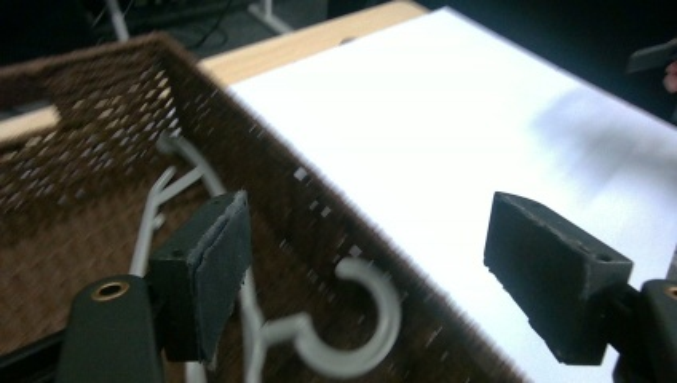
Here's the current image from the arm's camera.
From this vantage point, how far off is the point at (213, 241)? No need to be exact. Answer: about 74 millimeters
Distance from camera to the point at (302, 244): does it exceed 100 millimeters? Answer: yes
Camera distance of the point at (310, 197)? No need to be exact. Answer: about 230 millimeters
Quick one: depth of the point at (428, 147)? No need to be exact. Answer: about 432 millimeters
For this image, determine the depth of the point at (558, 133). No need to be exact. Answer: about 495 millimeters
